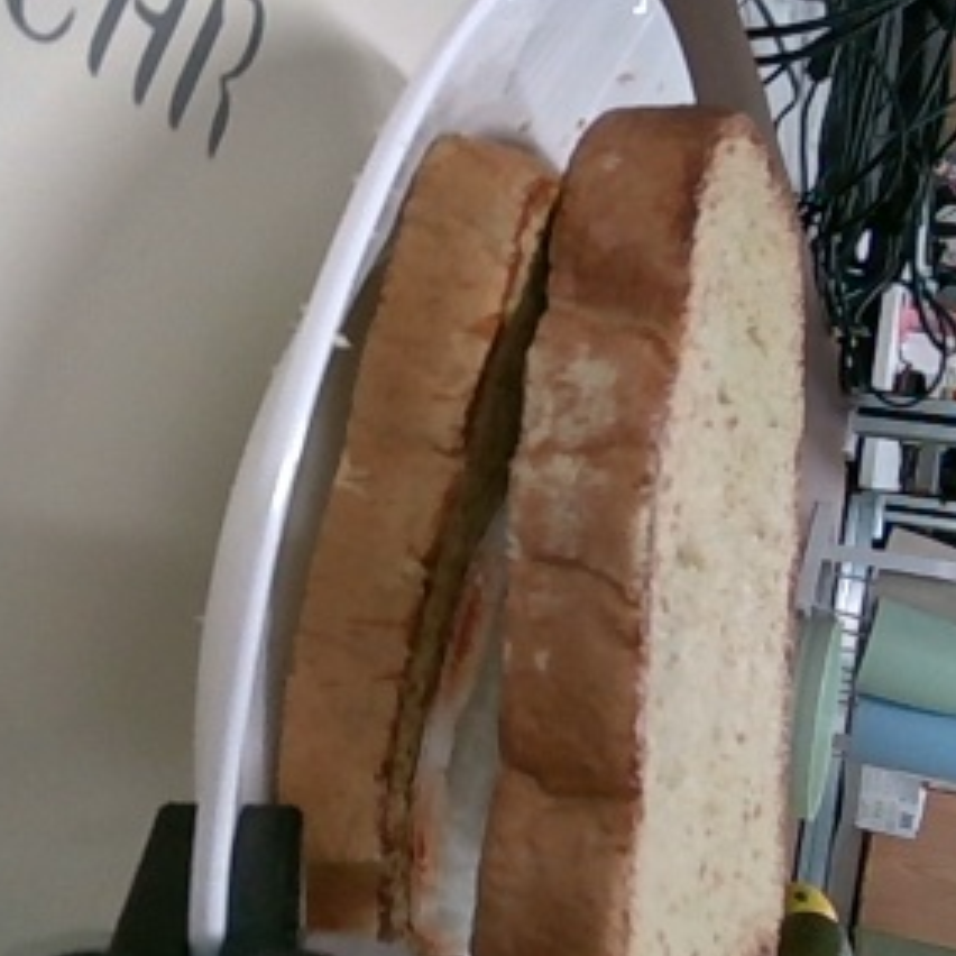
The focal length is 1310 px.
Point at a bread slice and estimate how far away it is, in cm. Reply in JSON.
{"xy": [432, 425], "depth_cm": 15.9}
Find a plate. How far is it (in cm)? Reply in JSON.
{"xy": [567, 38], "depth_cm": 19.7}
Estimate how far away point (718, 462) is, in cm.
17.1
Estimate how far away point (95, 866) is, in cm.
19.2
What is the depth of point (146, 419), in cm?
19.2
